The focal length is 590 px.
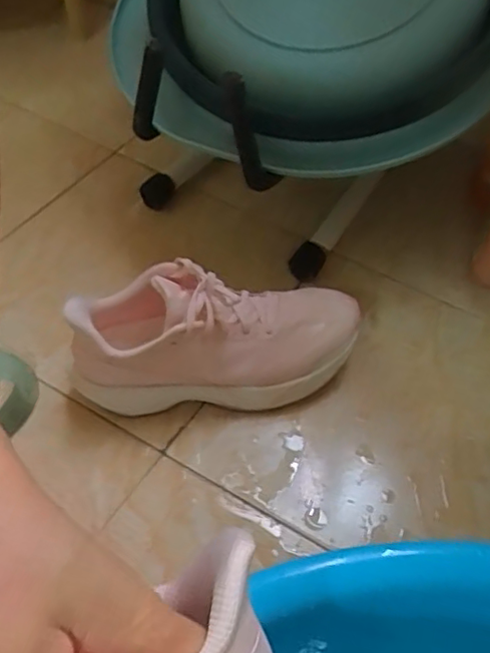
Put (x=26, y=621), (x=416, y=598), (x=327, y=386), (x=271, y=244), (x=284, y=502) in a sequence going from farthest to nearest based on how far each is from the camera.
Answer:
1. (x=271, y=244)
2. (x=327, y=386)
3. (x=284, y=502)
4. (x=416, y=598)
5. (x=26, y=621)

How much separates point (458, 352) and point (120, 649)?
481 mm

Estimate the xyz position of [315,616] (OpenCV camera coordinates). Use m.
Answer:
(0.034, 0.140, 0.273)

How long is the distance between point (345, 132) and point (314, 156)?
0.112ft

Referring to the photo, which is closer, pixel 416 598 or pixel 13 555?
pixel 13 555

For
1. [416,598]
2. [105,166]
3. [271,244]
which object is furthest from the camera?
[105,166]

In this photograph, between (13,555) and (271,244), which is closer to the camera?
(13,555)

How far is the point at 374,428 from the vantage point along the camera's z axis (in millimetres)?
524

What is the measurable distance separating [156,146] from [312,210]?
0.679ft

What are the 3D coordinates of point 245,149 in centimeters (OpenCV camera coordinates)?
(0.1, -15.1, 52.3)

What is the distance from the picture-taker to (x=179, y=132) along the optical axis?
55.3 centimetres

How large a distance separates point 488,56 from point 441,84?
0.04 m

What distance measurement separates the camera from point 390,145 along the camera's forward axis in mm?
504

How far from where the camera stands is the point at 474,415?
535 millimetres

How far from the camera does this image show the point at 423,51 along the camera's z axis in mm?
514

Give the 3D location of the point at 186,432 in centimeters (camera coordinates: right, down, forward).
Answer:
(-5.1, 9.4, 52.3)

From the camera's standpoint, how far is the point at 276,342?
50.8 centimetres

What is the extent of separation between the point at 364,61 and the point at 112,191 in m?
0.35

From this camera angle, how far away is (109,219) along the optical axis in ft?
2.37

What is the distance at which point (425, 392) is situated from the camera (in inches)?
21.69

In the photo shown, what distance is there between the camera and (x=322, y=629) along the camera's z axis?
277 mm

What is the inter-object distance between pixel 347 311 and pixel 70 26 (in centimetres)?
65.8

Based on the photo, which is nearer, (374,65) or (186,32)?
(374,65)
